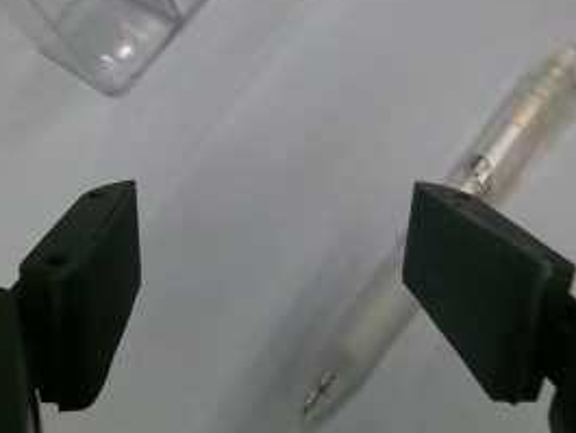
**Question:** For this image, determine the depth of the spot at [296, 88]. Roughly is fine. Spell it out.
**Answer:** eighteen centimetres

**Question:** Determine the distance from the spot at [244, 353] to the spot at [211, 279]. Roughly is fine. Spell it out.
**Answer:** three centimetres

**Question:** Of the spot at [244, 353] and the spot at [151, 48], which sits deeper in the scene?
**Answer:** the spot at [151, 48]

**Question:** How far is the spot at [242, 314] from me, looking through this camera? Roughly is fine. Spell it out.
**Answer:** sixteen centimetres

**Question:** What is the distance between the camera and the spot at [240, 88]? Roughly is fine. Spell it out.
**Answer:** eighteen centimetres

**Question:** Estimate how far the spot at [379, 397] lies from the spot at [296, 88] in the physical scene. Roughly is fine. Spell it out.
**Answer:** eleven centimetres

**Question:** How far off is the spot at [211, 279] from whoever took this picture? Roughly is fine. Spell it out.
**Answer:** sixteen centimetres

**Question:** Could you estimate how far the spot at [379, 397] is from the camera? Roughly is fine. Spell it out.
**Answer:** fourteen centimetres

